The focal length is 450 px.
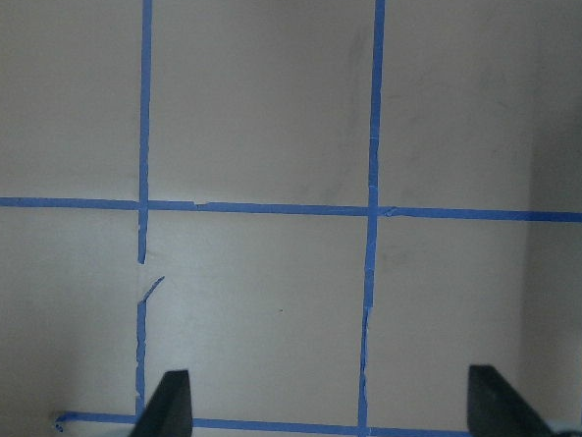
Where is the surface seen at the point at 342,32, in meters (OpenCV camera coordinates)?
(0.053, -0.193, 0.468)

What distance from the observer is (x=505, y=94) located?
1.526 ft

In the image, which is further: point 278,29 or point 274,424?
point 274,424

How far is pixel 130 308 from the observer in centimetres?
50.3

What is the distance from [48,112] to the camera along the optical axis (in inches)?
19.30

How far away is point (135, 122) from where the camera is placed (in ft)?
1.595

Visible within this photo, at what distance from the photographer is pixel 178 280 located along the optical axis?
498 millimetres

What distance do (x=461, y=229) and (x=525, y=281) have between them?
0.088 meters

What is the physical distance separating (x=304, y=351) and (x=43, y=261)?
0.997ft

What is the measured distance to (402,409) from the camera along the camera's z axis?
497 mm

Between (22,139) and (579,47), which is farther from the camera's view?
(22,139)

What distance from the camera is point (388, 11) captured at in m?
0.464

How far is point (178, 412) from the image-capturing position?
0.428 ft

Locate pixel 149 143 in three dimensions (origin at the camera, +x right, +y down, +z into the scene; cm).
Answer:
(-15.2, -8.0, 48.7)

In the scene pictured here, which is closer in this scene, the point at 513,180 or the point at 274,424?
the point at 513,180

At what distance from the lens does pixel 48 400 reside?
51.6cm

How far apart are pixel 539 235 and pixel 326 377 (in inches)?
10.76

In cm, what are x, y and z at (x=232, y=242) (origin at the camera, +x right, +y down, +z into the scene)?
(-6.4, 2.5, 49.1)

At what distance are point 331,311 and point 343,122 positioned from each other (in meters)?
0.203

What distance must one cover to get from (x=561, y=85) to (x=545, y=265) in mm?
188

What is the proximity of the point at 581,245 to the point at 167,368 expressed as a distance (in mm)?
465
